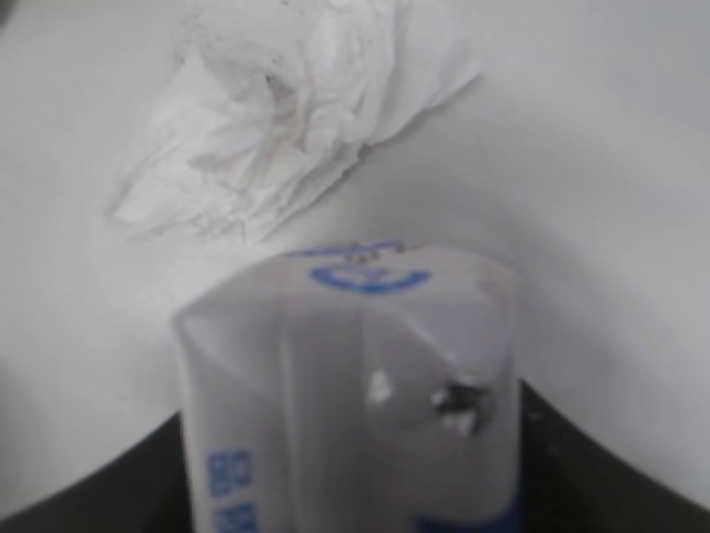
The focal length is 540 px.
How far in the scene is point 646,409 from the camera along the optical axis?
0.559ft

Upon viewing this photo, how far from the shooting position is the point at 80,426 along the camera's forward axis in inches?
6.46

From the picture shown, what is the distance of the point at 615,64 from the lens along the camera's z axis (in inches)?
6.68

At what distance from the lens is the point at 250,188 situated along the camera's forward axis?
0.139 m

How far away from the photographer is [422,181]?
167 mm

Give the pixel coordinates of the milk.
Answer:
(350, 389)

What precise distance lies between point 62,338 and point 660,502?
15.7 cm

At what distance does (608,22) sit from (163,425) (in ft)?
0.548

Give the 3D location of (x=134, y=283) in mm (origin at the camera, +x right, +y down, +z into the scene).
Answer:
(-66, 11, 164)

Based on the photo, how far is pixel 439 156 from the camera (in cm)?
16.7

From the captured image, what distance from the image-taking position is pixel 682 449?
17.1 cm

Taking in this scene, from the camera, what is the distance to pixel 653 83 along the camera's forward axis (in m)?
0.170

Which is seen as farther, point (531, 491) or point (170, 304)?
point (170, 304)

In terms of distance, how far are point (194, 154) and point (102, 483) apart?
8.1 cm

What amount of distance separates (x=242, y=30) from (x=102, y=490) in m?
0.127

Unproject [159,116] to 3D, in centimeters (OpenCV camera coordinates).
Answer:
(-4.8, -3.3, 13.6)

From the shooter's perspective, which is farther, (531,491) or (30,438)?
(30,438)
